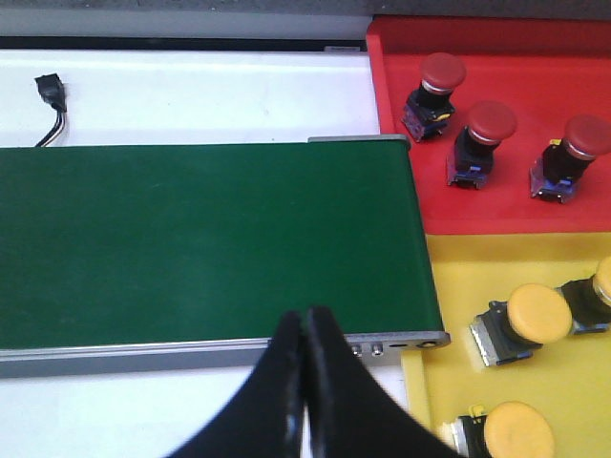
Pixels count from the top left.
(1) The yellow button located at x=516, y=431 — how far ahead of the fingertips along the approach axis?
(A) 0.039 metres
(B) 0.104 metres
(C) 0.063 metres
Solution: (B) 0.104 metres
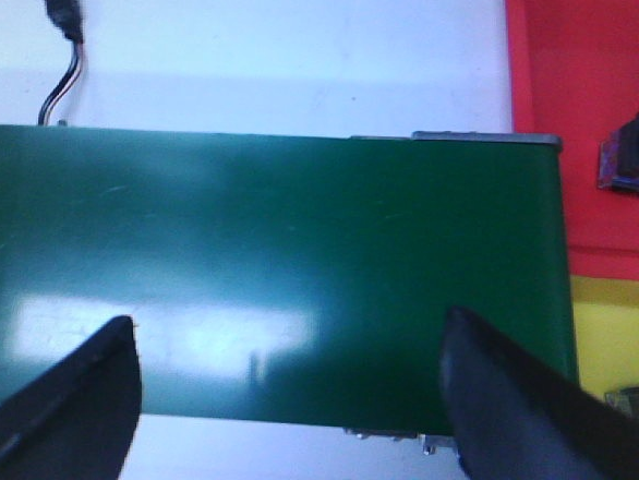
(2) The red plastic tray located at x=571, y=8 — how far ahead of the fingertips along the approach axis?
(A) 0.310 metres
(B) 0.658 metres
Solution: (A) 0.310 metres
